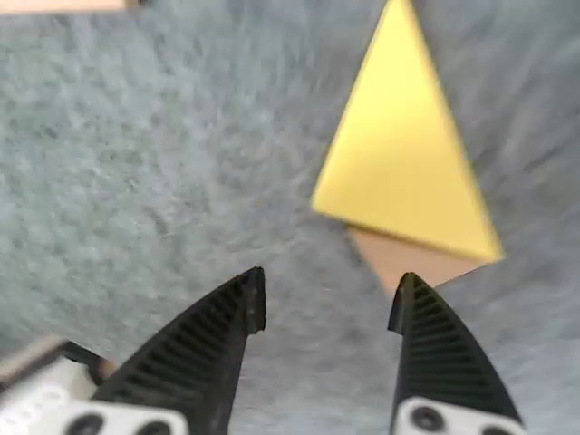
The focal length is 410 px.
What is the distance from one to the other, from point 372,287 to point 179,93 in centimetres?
9.9

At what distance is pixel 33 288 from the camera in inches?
6.68

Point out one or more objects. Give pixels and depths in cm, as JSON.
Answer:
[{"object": "yellow triangle", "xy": [399, 163], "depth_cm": 13.0}]

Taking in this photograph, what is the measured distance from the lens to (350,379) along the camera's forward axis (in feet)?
0.606

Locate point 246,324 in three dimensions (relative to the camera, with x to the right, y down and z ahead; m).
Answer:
(-0.014, 0.028, 0.109)

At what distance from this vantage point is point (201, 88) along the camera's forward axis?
0.425 ft

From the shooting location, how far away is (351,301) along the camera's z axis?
0.164 m

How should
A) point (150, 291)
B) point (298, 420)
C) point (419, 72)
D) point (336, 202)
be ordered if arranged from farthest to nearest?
point (298, 420), point (150, 291), point (336, 202), point (419, 72)

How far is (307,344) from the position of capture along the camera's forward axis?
0.176m

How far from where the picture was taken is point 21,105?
134mm

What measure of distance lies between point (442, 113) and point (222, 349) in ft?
0.296

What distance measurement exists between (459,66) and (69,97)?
0.403 feet

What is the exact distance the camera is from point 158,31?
4.84 inches

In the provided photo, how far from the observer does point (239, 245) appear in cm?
15.3

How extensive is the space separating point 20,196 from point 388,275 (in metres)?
0.138

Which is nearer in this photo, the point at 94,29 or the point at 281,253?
the point at 94,29

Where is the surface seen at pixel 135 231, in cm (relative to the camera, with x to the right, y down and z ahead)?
(-6.2, 0.5, 15.4)

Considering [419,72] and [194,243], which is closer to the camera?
[419,72]
